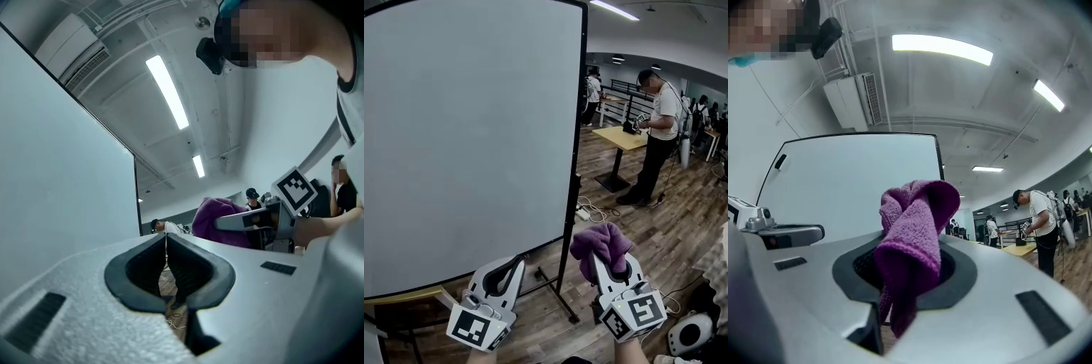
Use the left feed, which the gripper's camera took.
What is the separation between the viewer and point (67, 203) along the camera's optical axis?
0.584 feet

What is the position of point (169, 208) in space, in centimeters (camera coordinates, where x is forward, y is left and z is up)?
(460.6, 56.0, -117.4)

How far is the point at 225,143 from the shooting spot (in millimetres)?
3167

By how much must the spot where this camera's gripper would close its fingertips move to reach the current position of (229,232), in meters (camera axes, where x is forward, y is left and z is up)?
(0.083, -0.104, -0.045)

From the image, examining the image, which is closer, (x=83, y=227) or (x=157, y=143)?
(x=83, y=227)

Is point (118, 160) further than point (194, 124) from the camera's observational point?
No

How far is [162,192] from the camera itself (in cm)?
489.6

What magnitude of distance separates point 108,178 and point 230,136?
2.883 metres

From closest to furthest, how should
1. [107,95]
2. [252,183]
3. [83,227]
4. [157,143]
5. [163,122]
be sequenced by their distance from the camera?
[83,227] < [107,95] < [163,122] < [157,143] < [252,183]

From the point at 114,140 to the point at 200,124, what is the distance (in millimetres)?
2378

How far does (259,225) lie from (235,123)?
2.919 m

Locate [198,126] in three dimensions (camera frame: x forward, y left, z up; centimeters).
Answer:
(238.0, -41.9, 130.7)

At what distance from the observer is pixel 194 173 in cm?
431.3

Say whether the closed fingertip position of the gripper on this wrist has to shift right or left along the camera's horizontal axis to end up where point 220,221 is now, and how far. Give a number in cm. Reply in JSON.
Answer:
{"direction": "right", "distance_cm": 8.7}

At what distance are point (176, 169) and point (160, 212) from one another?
6.926ft

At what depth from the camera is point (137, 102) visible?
164.1 centimetres

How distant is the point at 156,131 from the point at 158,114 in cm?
43.0

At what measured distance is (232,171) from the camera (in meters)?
4.477

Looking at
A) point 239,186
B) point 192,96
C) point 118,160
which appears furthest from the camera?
point 239,186

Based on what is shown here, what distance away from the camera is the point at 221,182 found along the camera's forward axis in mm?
4434

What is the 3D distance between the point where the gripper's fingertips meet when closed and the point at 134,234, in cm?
36.5

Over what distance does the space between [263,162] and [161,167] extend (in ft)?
9.641

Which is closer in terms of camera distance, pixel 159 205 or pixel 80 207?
pixel 80 207

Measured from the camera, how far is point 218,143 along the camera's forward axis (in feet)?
10.142

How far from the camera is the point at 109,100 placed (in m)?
1.382

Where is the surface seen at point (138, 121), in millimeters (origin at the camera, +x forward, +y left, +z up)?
(1973, 895, 1307)

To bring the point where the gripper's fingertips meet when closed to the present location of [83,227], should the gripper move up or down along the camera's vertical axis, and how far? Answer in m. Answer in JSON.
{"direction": "down", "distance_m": 0.072}
